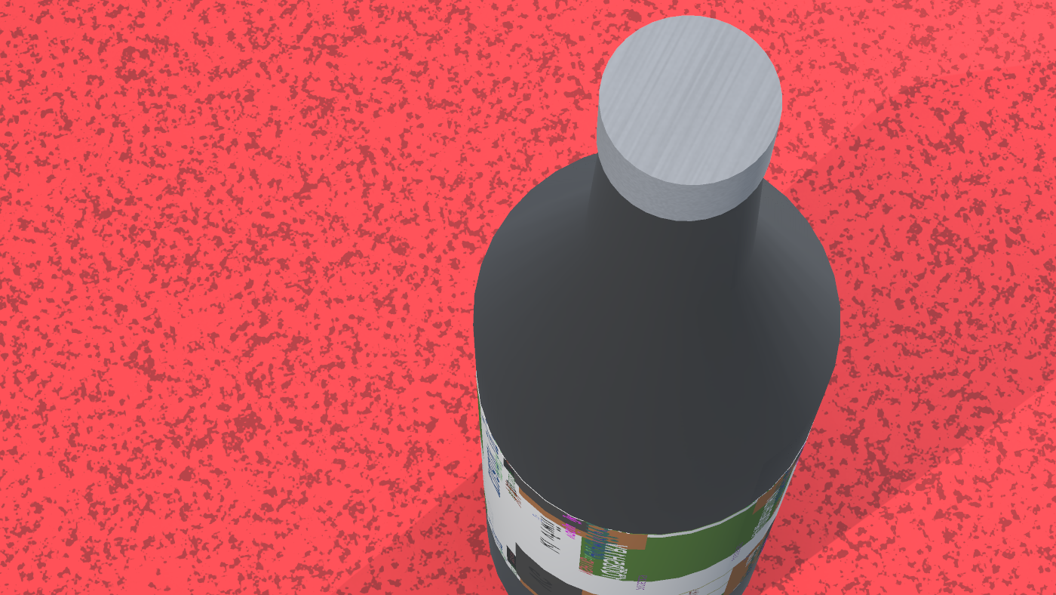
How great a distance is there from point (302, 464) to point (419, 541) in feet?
0.129

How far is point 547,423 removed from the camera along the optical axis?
50.7cm

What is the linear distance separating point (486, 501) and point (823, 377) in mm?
155

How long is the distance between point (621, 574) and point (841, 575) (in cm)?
12.7

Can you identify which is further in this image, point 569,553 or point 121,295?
point 121,295

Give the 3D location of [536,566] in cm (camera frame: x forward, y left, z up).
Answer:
(61.8, -0.2, -6.6)

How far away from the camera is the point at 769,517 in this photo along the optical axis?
594 millimetres

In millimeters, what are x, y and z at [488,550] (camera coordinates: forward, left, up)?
(697, 11, -70)

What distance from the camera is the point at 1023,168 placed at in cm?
73.2

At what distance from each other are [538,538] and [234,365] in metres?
0.156

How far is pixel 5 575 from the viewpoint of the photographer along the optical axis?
27.37 inches

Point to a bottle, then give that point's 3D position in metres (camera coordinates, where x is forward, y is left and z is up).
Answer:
[653, 334], at (0.475, -0.024, -0.007)

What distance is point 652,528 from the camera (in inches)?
21.29

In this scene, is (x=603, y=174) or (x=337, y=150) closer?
(x=603, y=174)

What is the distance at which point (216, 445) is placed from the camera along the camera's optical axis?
0.707 metres

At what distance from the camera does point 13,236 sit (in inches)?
28.58

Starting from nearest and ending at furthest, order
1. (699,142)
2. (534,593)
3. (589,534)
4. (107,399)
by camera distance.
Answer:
1. (699,142)
2. (589,534)
3. (534,593)
4. (107,399)

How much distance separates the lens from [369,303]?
28.34 inches
